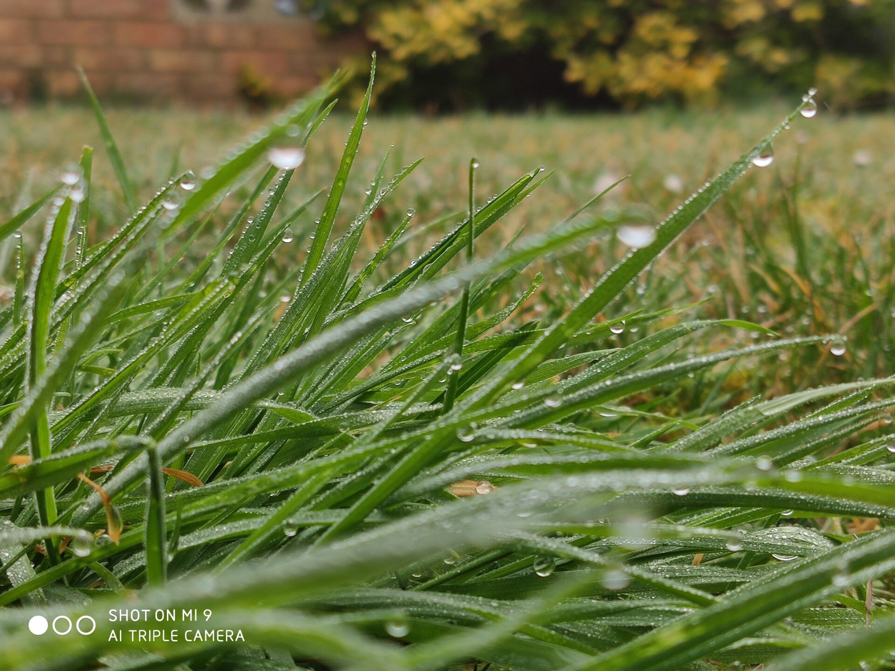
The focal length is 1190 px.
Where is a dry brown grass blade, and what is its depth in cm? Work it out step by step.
Position in the image: (110, 510)
Opposite edges: (82, 473), (120, 537)
Size in the image = √((120 - 82)² + (537 - 473)²) = 74 px
Actual size ≈ 1.8 cm
Depth = focal length × actual size / size in the image = 1190 × 1.8 / 74 = 28.9 cm
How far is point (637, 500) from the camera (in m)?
0.299
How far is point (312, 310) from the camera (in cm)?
35.6
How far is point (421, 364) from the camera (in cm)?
36.6
